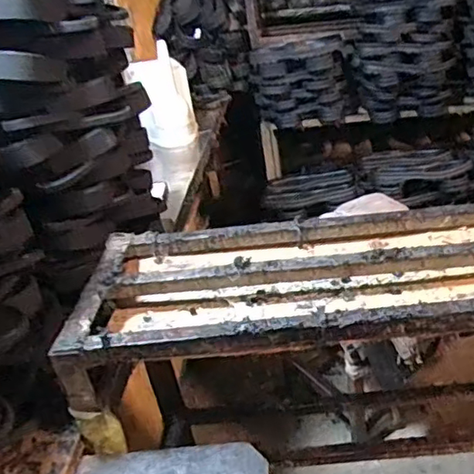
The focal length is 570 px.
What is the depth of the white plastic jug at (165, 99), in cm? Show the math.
Endpoints: (155, 42), (191, 143)
Physical size ≈ 26.2 cm
Size in the image = √((191 − 155)² + (143 − 42)²) = 107 px
Distance from the camera = focal length × physical size ÷ size in the image = 570 × 26.2 ÷ 107 = 139.6 cm
